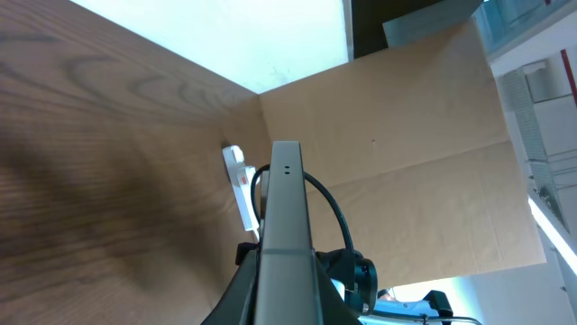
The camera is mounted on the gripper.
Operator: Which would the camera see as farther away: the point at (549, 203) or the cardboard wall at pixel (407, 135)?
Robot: point at (549, 203)
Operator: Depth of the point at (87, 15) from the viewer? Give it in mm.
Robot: 406
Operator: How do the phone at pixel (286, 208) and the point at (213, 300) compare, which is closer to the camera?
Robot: phone at pixel (286, 208)
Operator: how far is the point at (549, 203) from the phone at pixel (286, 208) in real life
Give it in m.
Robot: 4.046
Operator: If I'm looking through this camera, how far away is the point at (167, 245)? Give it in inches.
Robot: 17.2
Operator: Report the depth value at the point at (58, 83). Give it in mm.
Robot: 335
